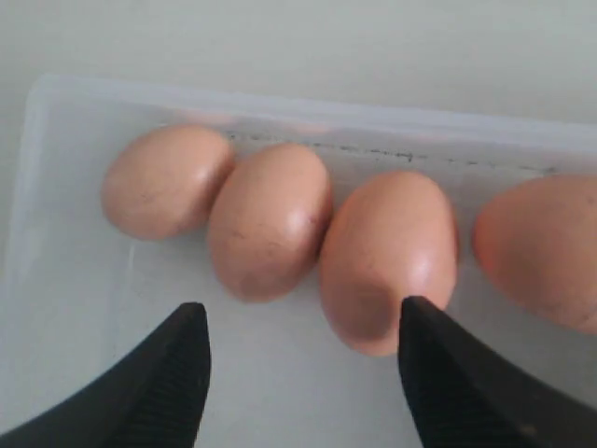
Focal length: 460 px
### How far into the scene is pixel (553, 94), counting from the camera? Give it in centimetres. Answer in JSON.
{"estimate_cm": 16.3}

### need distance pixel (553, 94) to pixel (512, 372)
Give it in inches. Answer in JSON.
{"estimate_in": 4.7}

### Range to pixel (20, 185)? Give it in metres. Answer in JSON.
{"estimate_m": 0.246}

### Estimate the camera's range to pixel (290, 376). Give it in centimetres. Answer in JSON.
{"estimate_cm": 19.5}

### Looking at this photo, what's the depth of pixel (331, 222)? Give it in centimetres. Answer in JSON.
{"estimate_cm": 15.1}

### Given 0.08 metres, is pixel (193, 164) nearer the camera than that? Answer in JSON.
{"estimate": false}

